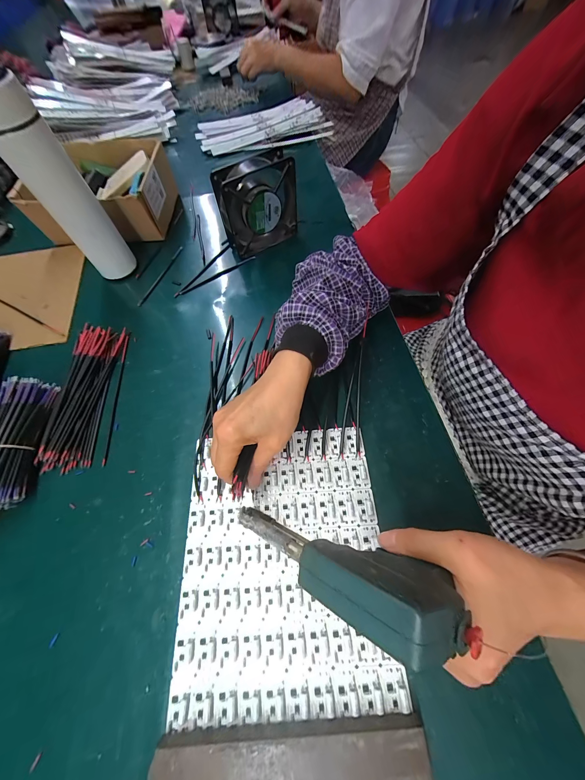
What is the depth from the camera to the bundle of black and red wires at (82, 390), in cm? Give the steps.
Edge pixels: (114, 330), (62, 474)
True span across the line of sight ≈ 20.8 cm
Span in pixels = √((114 − 62)² + (474 − 330)²) = 153 px
Focal length ≈ 260 px
Distance = focal length × true span ÷ span in pixels = 260 × 20.8 ÷ 153 = 35.3 cm
